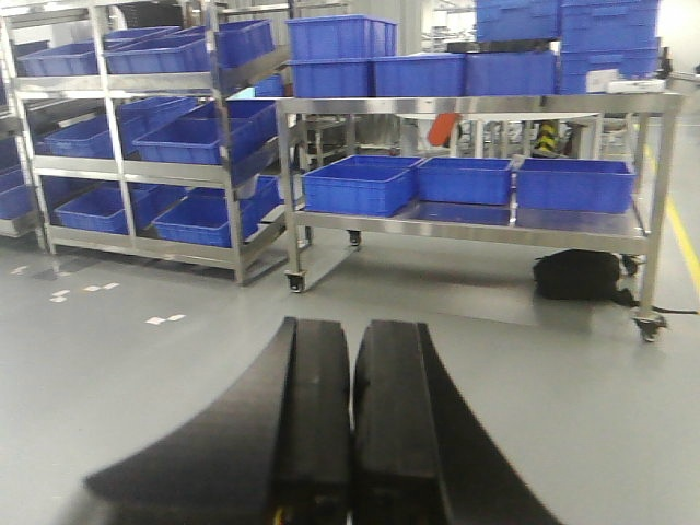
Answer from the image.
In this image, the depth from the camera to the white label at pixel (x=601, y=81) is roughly 1.9 m.
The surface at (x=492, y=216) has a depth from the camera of 2.2 m.
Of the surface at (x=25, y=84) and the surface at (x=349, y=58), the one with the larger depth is the surface at (x=25, y=84).
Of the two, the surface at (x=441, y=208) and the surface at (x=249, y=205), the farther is the surface at (x=249, y=205).
